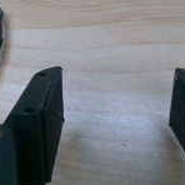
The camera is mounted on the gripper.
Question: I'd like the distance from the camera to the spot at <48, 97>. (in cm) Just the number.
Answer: 8.0

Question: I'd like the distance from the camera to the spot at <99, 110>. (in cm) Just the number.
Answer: 12.2

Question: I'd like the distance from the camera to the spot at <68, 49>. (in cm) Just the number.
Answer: 13.9

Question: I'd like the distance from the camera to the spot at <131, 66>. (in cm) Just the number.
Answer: 13.1

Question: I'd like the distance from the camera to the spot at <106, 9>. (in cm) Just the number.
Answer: 15.0

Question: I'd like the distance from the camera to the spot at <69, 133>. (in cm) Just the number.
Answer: 11.8

